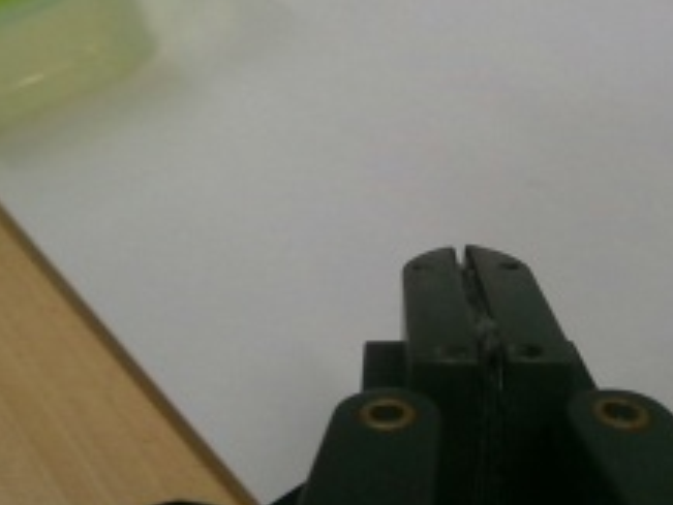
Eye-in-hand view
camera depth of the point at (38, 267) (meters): 0.23
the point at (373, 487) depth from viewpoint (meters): 0.06
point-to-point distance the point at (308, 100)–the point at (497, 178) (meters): 0.07
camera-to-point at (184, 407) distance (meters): 0.18
